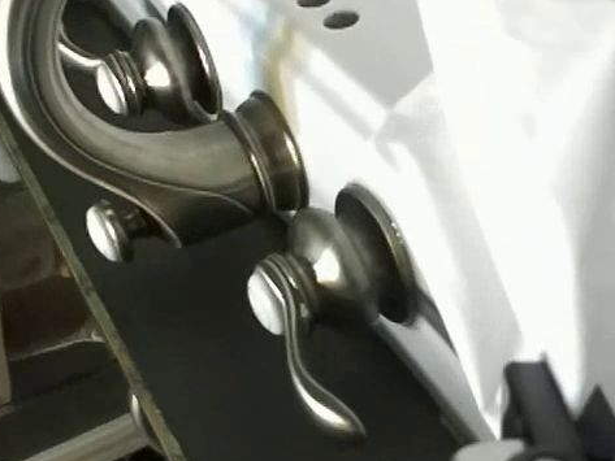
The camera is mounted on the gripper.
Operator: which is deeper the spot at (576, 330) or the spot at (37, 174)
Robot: The spot at (37, 174)
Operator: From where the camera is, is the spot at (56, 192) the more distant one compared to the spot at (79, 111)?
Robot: Yes
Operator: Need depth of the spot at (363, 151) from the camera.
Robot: ~39.5 centimeters
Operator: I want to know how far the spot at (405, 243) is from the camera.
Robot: ~38.4 centimeters
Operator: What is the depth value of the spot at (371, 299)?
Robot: ~39.5 centimeters
